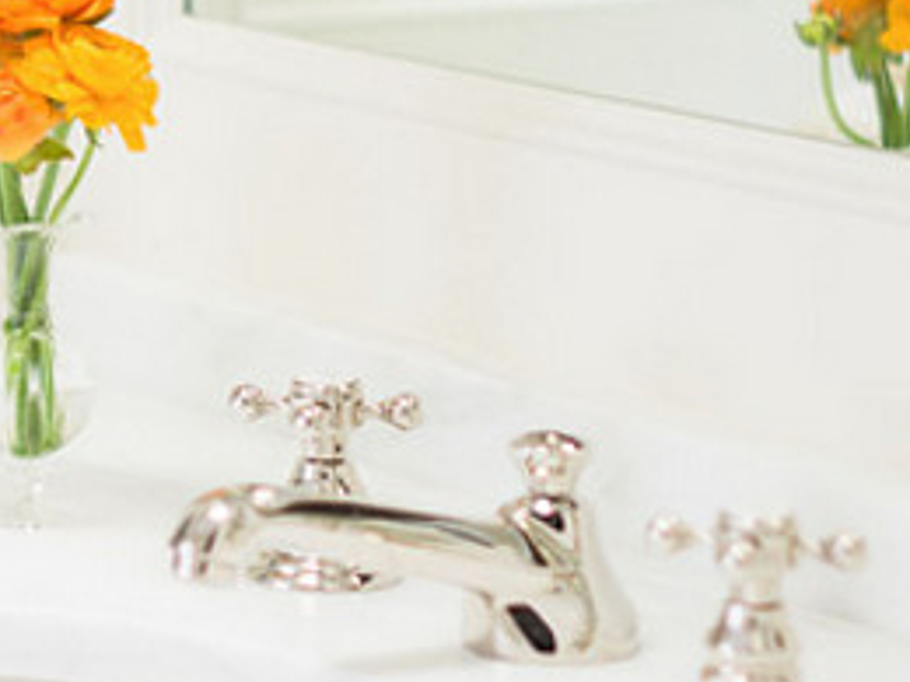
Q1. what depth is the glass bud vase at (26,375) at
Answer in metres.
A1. Approximately 2.188 m

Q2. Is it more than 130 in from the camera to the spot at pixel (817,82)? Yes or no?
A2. No

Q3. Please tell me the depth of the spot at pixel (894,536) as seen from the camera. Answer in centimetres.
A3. Approximately 202.2 cm

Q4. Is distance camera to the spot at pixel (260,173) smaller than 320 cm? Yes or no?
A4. Yes

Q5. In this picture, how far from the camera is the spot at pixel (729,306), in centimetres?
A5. Approximately 211.5 cm

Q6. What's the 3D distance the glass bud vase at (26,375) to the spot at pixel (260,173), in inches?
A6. Approximately 8.8 in

